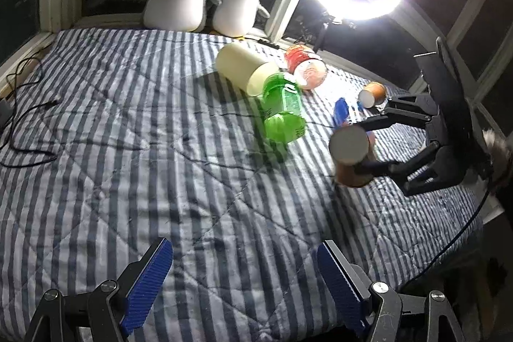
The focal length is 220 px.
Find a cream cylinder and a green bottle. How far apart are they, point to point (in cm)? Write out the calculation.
Cream cylinder: pixel (240, 65), depth: about 34.9 cm
Green bottle: pixel (285, 126), depth: about 31.2 cm
Offset in the image plane: about 13.6 cm
Depth offset = 34.9 - 31.2 = 3.7 cm
Distance = sqrt(offset in the image plane^2 + depth offset^2) = sqrt(13.6^2 + 3.7^2) = 14.1 cm
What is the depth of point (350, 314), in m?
0.07
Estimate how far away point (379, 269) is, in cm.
26.3
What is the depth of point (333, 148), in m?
0.26
